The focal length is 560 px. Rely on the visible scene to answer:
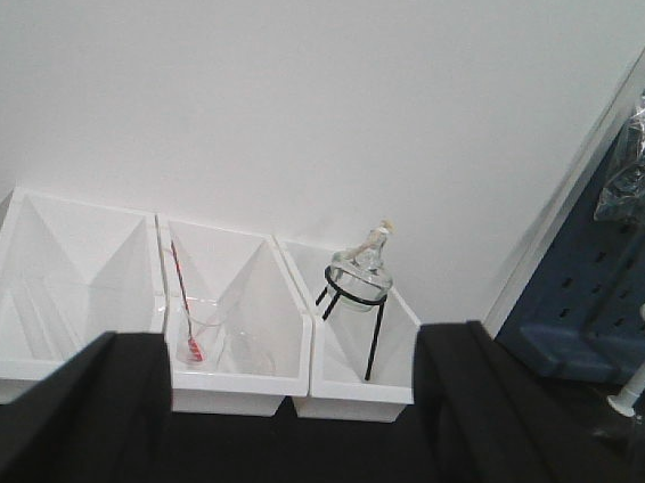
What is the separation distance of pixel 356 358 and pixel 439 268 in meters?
0.220

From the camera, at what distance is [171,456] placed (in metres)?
0.526

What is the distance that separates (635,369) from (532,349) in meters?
0.205

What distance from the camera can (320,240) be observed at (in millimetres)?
787

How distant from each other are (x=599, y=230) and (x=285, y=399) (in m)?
0.575

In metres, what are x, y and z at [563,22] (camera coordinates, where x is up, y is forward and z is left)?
(0.281, 0.733, -0.307)

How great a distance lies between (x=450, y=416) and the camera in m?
0.091

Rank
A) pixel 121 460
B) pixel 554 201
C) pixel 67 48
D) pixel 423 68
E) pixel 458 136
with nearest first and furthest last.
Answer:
pixel 121 460 → pixel 67 48 → pixel 423 68 → pixel 458 136 → pixel 554 201

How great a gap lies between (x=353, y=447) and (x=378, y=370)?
0.116m

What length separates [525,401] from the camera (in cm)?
9.2

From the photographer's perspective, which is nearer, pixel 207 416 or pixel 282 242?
pixel 207 416

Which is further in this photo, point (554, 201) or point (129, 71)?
point (554, 201)

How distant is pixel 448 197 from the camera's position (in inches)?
32.27

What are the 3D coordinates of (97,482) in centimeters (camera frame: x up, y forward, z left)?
(-3.0, 7.1, 2.8)

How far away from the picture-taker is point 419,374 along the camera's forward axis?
0.111 metres

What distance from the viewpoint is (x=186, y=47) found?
597 millimetres

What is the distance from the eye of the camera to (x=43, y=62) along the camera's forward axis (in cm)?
55.9

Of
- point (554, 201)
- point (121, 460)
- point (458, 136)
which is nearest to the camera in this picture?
point (121, 460)

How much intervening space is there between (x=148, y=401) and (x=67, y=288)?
2.069ft

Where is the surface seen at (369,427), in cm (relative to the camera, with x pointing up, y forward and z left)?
(-21.6, 67.1, -5.4)

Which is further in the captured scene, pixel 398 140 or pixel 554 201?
pixel 554 201

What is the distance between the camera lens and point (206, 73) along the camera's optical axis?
2.029ft

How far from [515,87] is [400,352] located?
38.2cm
